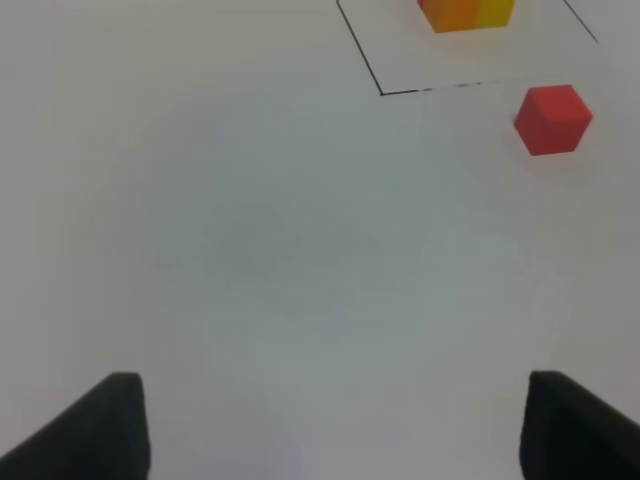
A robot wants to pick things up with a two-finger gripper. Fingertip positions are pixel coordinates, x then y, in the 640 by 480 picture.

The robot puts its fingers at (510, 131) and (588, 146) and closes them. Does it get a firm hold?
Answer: Yes

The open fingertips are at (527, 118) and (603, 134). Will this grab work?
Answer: No

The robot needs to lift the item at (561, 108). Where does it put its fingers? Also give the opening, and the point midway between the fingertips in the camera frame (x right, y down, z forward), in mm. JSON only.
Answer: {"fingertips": [[498, 137], [602, 136]], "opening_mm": 89, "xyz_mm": [188, -89, 508]}

